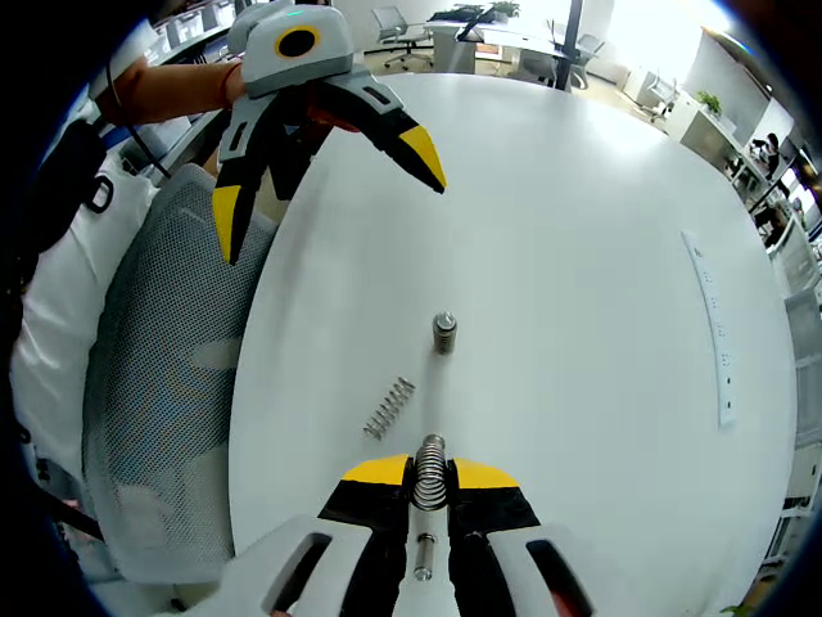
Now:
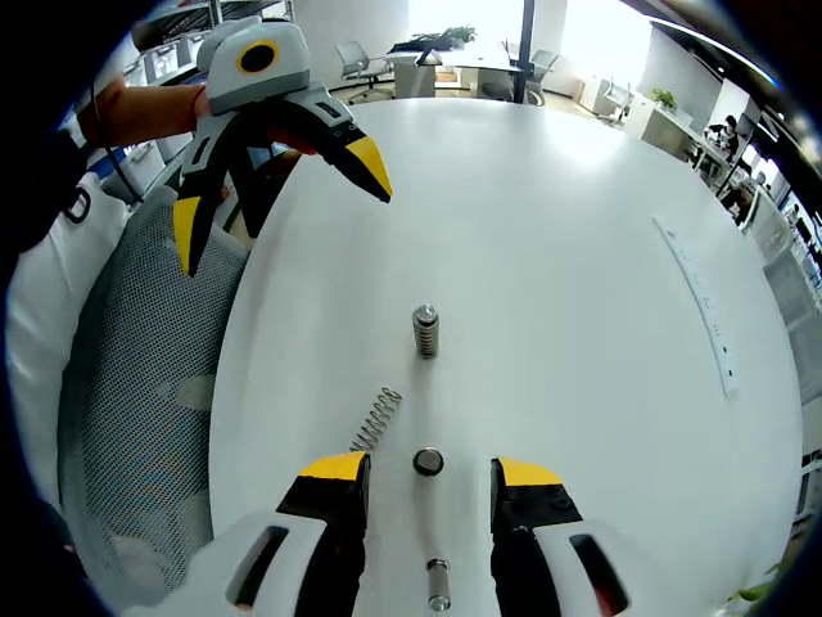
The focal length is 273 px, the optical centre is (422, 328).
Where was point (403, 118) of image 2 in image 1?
[442, 94]
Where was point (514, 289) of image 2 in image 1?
[534, 293]
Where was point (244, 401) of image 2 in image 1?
[269, 376]
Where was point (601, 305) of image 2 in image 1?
[616, 319]
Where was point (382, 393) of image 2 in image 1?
[397, 383]
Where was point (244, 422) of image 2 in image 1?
[268, 395]
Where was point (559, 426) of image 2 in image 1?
[554, 430]
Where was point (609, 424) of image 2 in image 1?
[601, 436]
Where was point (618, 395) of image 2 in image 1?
[615, 409]
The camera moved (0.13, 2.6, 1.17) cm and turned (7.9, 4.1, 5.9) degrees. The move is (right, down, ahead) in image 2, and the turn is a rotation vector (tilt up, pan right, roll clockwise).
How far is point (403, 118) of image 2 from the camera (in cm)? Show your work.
In image 1: (442, 94)
Lens distortion: too large to triangulate
Estimated depth ≈ 41.4 cm
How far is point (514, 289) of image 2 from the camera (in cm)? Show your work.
In image 1: (534, 293)
Lens distortion: small
Without the rotation = (534, 293) rotated by (-7.9, -4.1, -5.9) degrees = (509, 321)
Disparity in y = 321 - 289 = 32 px
Pixels from centre = 321 - 328 = -7 px
Depth = (focal length × move down - pixels from centre × move ahead) / disparity = (273 × 2.6 - (-7) × 1.17) / 32 = (709.8 - (-8.19)) / 32 = 717.99 / 32 = 22.4 cm
